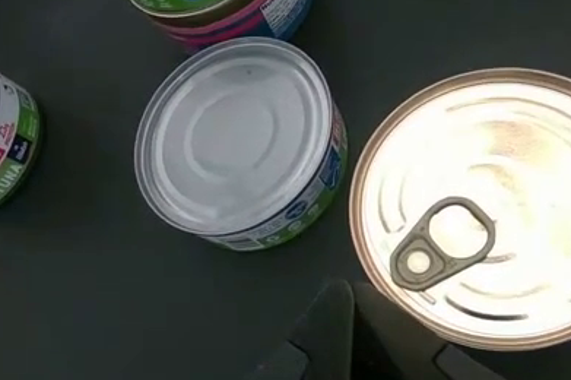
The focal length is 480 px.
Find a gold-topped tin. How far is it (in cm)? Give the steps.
Location: (511, 208)
Opposite edges: (509, 69), (509, 350)
Span in the image = 350 - 69 = 281 px
True span ≈ 8.4 cm
Depth = focal length × true span / span in the image = 480 × 8.4 / 281 = 14.3 cm
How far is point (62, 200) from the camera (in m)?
0.249
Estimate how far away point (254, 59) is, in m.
0.192
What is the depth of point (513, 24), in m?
0.200
